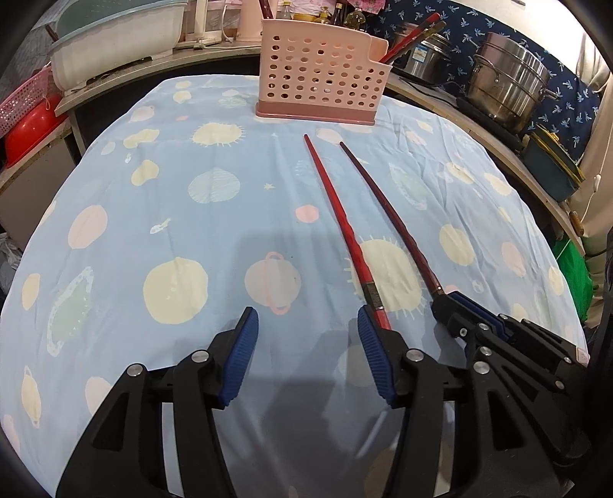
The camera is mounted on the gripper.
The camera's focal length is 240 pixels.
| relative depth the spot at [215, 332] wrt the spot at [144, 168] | -7.2 centimeters. |
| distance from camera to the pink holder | 25.0 centimeters. |
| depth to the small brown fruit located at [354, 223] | Not found. |
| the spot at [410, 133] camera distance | 33.7 centimeters. |
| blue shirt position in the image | Not visible. |
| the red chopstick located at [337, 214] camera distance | 18.8 centimeters. |
